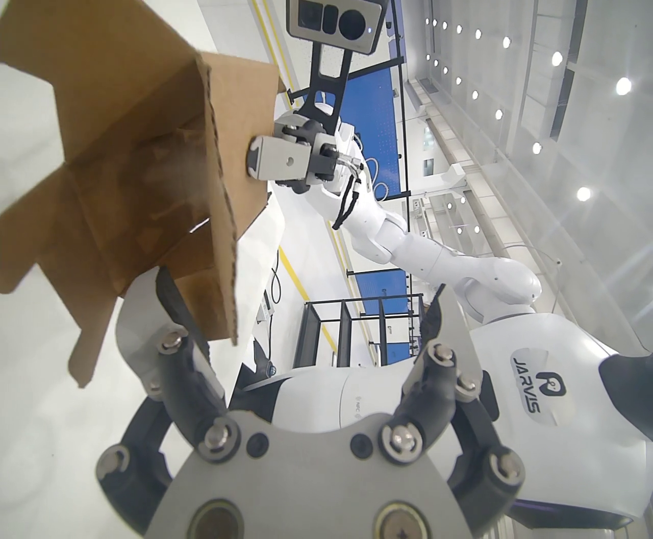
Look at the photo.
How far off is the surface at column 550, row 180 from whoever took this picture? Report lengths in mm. 3369 mm
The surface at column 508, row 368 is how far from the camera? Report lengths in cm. 32.5 cm
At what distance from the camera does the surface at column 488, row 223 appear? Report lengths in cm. 451.6 cm
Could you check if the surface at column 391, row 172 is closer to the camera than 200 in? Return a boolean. True
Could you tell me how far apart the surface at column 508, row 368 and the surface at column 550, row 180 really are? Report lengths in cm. 469.3 cm
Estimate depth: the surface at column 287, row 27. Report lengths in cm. 16.3 cm
